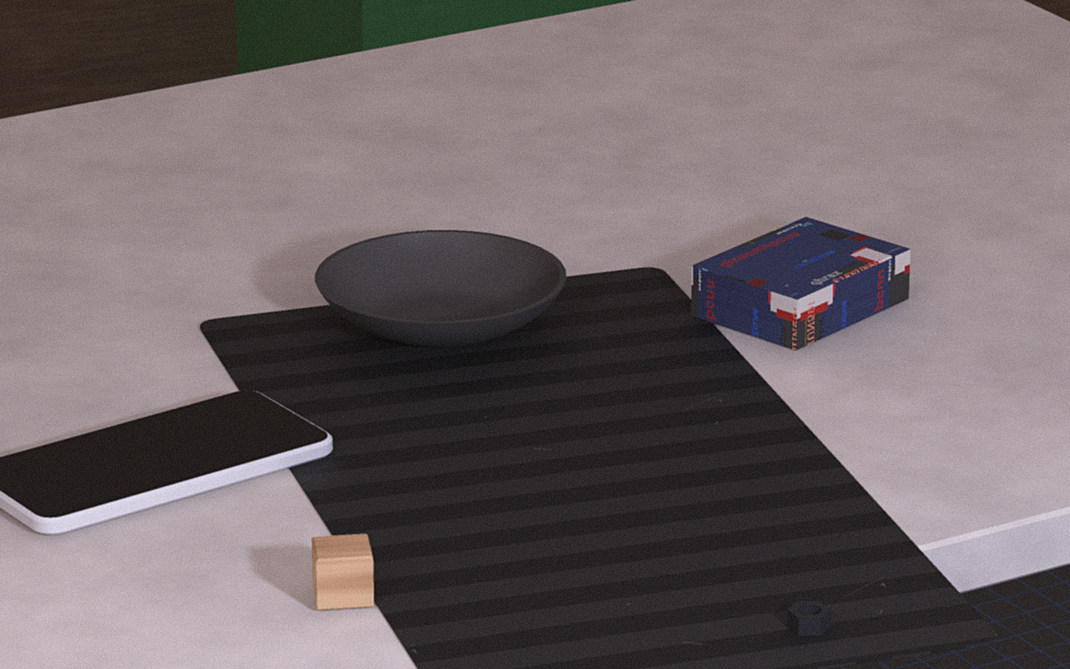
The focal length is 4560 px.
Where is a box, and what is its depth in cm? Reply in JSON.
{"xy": [800, 283], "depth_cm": 221.4}
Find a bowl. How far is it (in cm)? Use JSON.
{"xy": [440, 285], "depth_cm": 227.1}
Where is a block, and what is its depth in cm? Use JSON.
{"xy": [342, 571], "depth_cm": 193.8}
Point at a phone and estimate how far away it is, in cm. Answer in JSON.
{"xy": [155, 461], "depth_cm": 206.9}
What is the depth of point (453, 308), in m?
2.247
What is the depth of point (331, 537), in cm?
195.5
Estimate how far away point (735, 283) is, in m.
2.220
